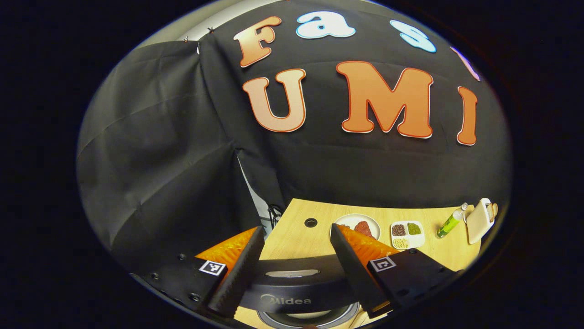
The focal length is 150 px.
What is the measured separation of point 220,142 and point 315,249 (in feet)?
2.667

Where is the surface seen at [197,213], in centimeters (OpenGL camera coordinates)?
(-51.6, -28.4, -63.5)

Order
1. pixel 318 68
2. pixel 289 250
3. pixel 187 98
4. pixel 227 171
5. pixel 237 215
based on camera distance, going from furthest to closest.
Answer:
pixel 237 215 → pixel 227 171 → pixel 187 98 → pixel 289 250 → pixel 318 68

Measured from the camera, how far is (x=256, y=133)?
2.699 ft

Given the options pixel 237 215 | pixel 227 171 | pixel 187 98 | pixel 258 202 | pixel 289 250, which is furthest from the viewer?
pixel 258 202

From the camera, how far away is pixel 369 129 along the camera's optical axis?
0.453 metres

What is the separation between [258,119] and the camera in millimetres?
719

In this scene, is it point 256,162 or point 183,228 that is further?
point 256,162

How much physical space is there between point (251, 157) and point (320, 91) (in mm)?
657

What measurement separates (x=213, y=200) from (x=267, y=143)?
50.6cm

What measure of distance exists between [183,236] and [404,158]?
1081 millimetres

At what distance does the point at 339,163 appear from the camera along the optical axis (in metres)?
0.602

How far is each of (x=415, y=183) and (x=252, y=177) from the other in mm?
985

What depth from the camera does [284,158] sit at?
762mm

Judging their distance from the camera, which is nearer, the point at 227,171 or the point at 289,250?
the point at 289,250

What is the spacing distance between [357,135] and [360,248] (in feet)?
1.612

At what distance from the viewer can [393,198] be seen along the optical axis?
538 mm

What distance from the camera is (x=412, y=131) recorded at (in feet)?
1.183

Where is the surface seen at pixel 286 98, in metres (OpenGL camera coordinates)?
(-0.023, 0.336, -0.561)

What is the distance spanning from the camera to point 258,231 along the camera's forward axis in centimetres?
13.2

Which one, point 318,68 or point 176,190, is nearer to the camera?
point 318,68

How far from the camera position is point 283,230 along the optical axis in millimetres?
582

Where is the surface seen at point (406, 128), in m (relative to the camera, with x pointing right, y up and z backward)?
(0.392, 0.152, -0.370)
